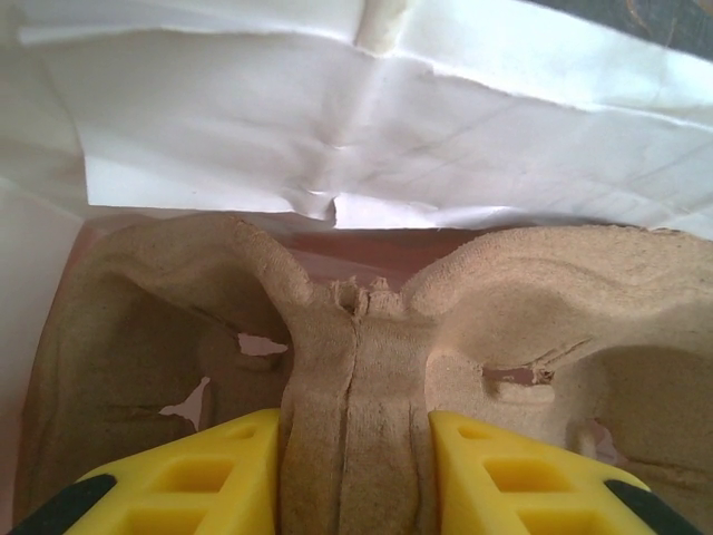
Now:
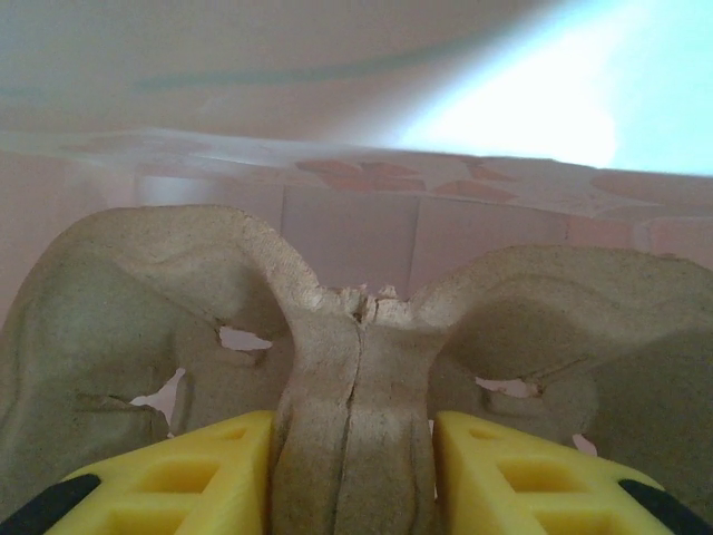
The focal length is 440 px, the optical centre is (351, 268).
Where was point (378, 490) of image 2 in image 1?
moved
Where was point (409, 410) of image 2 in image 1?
moved
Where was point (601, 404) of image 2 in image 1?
moved
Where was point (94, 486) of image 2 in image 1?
on the gripper
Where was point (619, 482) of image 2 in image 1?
on the gripper
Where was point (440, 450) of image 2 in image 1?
on the gripper
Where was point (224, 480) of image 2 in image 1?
on the gripper
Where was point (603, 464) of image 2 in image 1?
on the gripper
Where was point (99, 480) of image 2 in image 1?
on the gripper
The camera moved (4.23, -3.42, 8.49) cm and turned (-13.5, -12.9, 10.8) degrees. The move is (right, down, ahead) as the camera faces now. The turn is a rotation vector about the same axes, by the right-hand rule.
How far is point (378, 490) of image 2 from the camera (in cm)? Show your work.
Match in image 1: it moved, so can't triangulate
Depth by eye ≈ 7.2 cm
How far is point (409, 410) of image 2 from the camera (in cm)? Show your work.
Match in image 1: it moved, so can't triangulate
Depth by eye ≈ 7.5 cm
